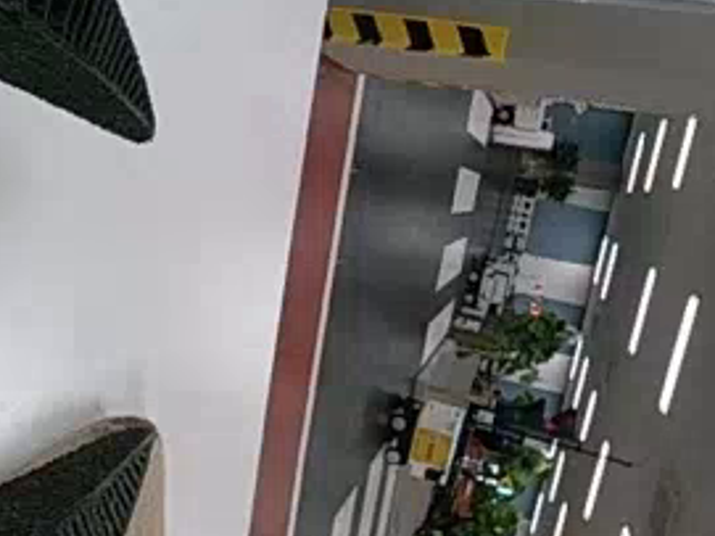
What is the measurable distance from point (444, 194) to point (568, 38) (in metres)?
4.248

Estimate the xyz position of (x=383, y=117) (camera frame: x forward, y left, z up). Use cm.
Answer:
(367.3, -17.2, 95.9)

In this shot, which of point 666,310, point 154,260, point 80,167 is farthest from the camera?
point 666,310

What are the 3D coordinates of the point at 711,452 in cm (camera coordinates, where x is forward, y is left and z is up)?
(436.5, -281.3, -147.0)

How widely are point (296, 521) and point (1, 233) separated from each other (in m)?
3.844

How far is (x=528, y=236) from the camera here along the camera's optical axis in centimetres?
1395.2

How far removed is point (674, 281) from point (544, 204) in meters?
7.253

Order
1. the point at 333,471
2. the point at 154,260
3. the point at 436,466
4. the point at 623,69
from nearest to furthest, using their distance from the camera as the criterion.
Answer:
the point at 154,260 < the point at 623,69 < the point at 333,471 < the point at 436,466

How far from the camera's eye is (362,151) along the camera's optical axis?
3.472 metres

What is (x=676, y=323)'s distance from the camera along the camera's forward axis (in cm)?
616.6

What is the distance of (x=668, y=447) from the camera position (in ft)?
17.879

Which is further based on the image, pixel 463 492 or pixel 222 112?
pixel 463 492

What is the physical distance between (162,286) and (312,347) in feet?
9.928

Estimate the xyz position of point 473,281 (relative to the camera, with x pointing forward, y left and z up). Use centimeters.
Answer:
(977.0, -200.2, -23.1)

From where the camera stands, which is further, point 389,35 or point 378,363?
point 378,363

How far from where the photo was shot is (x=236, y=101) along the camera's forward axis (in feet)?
1.402

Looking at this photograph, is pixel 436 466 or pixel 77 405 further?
pixel 436 466

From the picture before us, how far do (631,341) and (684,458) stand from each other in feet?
11.152

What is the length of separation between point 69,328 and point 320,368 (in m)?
3.304

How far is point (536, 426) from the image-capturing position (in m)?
6.392

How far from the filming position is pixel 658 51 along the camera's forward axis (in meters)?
1.726

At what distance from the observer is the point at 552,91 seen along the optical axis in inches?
92.09

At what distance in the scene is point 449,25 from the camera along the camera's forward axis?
1920 millimetres
